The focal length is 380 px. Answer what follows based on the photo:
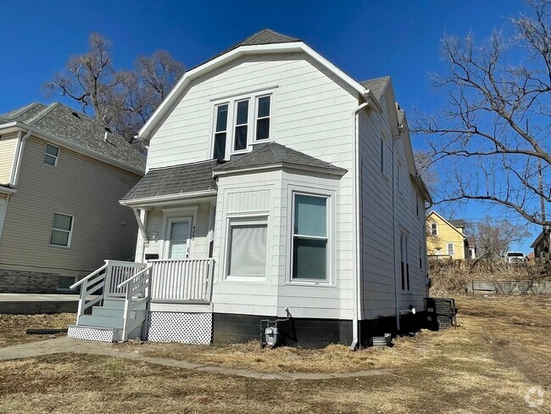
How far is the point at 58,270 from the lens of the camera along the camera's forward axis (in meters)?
15.4

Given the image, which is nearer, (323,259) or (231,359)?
(231,359)

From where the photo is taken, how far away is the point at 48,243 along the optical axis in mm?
15180

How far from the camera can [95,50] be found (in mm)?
30984

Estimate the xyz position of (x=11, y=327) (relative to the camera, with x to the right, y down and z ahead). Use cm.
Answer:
(-647, 296, 940)

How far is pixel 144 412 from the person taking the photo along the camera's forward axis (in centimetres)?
376

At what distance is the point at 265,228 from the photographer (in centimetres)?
803

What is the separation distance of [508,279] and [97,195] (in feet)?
78.4

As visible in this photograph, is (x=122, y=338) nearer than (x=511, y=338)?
Yes

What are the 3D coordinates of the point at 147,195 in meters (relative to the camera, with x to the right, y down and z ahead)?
(-3.42, -0.31, 10.30)

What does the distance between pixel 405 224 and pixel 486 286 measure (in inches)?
555

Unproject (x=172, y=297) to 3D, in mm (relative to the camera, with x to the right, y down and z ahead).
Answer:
(-2281, 1999, 8500)

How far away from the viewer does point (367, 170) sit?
358 inches

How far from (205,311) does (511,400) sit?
5.53 meters

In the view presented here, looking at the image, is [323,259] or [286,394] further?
[323,259]

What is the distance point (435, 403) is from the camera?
4406mm

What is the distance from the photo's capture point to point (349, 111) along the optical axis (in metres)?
8.75

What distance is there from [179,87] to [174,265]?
564cm

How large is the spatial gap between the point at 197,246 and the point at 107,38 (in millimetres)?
28674

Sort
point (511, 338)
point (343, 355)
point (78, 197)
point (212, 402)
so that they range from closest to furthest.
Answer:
point (212, 402) → point (343, 355) → point (511, 338) → point (78, 197)

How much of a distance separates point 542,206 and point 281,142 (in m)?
15.6

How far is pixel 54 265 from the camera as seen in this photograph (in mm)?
15281

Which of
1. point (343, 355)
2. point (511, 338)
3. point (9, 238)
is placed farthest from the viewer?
point (9, 238)
